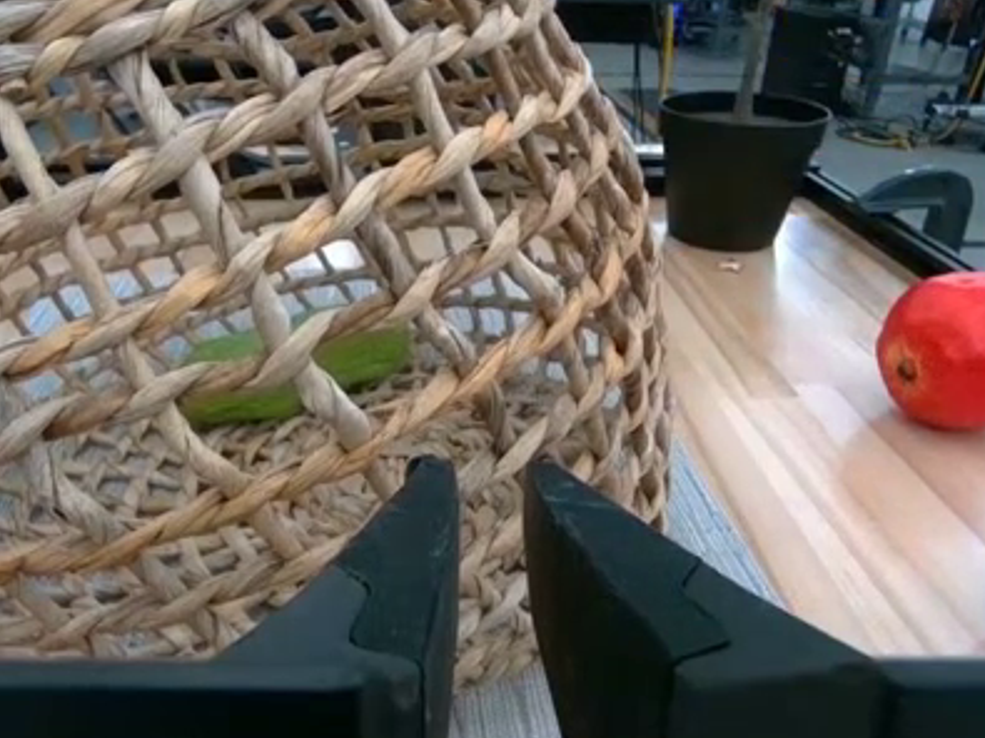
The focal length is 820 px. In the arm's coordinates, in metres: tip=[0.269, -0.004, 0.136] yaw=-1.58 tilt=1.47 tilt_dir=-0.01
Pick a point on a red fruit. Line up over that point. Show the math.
Red fruit: pixel (968, 342)
Where the gripper would land: below the picture
Gap right in the picture ≈ 0.237 m
Gap up in the picture ≈ 0.237 m
Picture right, in the arm's axes = (cos(yaw), sin(yaw)) = (cos(-1.58), sin(-1.58)) = (-0.009, -1.000)
Picture up, in the arm's axes = (-sin(yaw), cos(yaw)) = (1.000, -0.009)
Move = gap right * picture right + gap up * picture up = 0.237 * (-0.009, -1.000) + 0.237 * (1.000, -0.009) = (0.235, -0.239) m
Target = tip + move = (0.269, -0.004) + (0.235, -0.239) = (0.504, -0.243) m
Distance to move = sqrt(0.235^2 + (-0.239)^2) = 0.335 m
Lined up already (within 0.02 m)? 0.335 >= 0.02, so no
